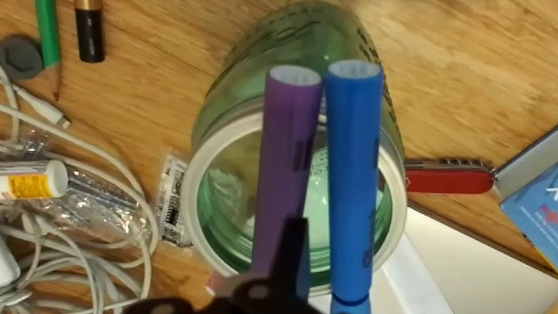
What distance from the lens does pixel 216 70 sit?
13.99 inches

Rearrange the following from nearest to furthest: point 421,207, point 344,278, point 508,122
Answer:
point 344,278 → point 508,122 → point 421,207

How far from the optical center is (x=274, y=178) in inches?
7.02

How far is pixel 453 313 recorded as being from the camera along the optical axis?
410 mm

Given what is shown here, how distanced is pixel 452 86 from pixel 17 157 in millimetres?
292

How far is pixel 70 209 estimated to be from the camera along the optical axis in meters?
0.399

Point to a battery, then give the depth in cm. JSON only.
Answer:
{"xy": [88, 20], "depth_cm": 33.7}

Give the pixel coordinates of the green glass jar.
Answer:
(311, 31)

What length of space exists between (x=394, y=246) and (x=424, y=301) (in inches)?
7.93

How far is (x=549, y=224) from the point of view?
1.135ft

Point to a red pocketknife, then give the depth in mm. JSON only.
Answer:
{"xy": [449, 176], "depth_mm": 362}

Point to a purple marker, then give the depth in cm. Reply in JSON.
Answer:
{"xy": [287, 160], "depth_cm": 17.4}

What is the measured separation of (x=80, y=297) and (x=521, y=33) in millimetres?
382

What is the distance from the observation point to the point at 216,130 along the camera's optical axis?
0.194 metres

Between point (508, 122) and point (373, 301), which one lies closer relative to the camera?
point (508, 122)

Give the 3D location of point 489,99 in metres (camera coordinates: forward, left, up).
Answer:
(0.349, -0.141, 0.039)

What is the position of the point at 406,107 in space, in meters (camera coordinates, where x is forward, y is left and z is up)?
(0.356, -0.086, 0.033)

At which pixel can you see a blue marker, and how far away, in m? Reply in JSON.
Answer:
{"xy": [353, 181], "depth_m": 0.175}

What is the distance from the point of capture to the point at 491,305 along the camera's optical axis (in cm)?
40.9

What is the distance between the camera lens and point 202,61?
0.354m

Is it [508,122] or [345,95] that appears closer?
[345,95]

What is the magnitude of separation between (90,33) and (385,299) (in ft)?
0.855
